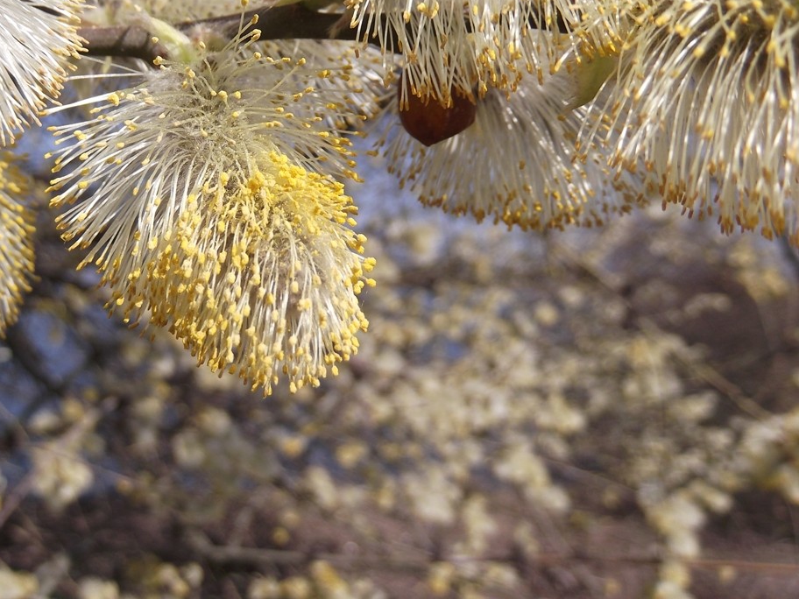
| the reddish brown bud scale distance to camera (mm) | 80 |
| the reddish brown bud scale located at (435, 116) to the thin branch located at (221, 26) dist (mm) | 16 |
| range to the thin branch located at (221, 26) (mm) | 83 |
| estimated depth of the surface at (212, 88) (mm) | 81 |
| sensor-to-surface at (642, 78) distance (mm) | 71 |
